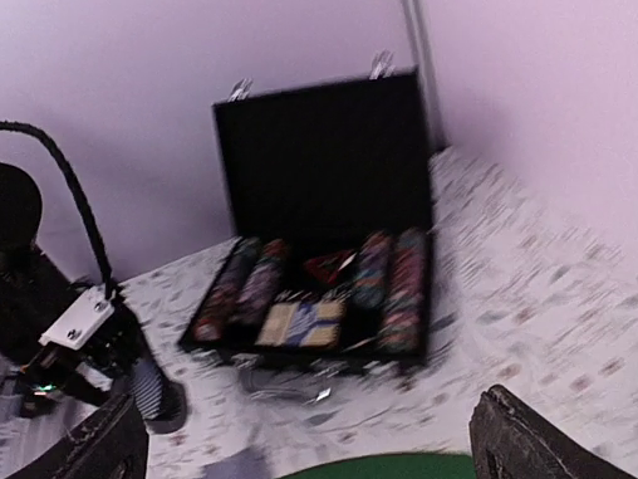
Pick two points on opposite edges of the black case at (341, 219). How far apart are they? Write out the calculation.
Real size ~ 29.4 cm
Edge pixels: (233, 215), (433, 224)
Size in pixels = sqrt((433 - 233)**2 + (224 - 215)**2) = 200 px
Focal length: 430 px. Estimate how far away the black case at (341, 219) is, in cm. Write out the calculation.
Distance from the camera = focal length * real size / size in pixels = 430 * 29.4 / 200 = 63.2 cm
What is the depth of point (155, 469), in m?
0.372
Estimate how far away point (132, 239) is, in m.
0.735
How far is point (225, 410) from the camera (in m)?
0.423
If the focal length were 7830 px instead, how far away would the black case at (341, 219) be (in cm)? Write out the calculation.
Distance from the camera = focal length * real size / size in pixels = 7830 * 29.4 / 200 = 1151.0 cm
